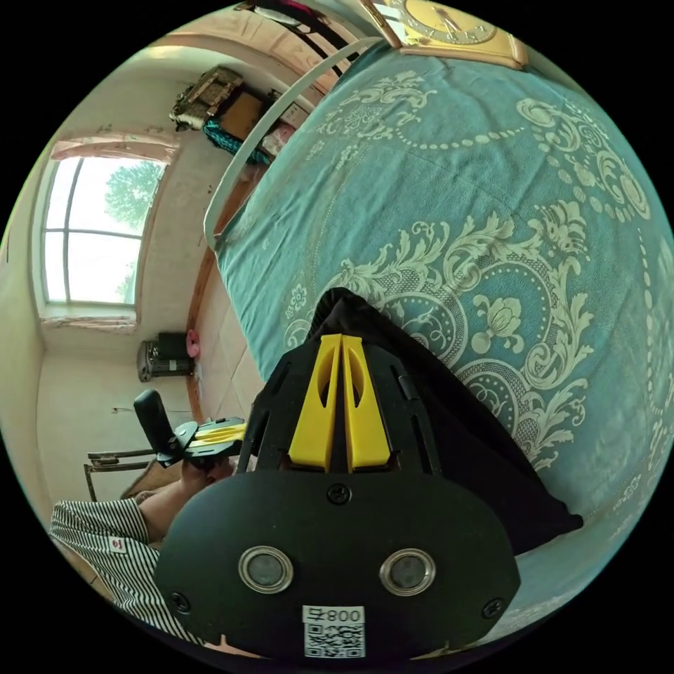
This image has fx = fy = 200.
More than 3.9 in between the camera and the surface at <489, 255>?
yep
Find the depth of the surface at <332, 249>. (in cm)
29.1
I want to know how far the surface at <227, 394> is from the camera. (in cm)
216.9
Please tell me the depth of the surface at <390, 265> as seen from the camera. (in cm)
23.4
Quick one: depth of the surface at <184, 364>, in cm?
322.2
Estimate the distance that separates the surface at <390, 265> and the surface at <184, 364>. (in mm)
4330
